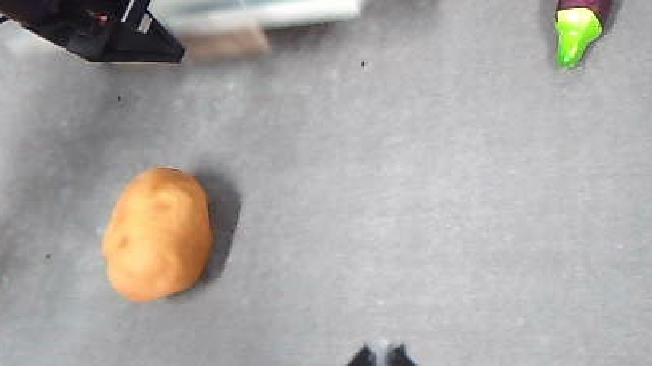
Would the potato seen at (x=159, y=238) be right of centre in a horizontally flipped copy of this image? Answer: Yes.
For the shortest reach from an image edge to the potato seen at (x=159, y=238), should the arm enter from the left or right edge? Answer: Left.
